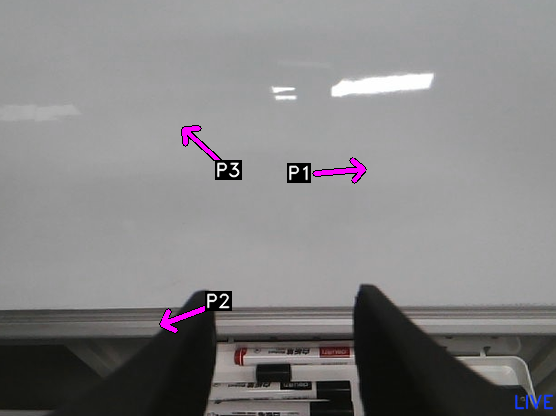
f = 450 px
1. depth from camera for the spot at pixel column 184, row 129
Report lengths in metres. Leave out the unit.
0.258
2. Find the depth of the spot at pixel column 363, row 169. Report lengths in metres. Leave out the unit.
0.257
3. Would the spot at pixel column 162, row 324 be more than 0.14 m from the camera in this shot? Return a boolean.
True
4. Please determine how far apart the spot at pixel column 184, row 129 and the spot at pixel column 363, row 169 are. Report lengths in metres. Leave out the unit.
0.106
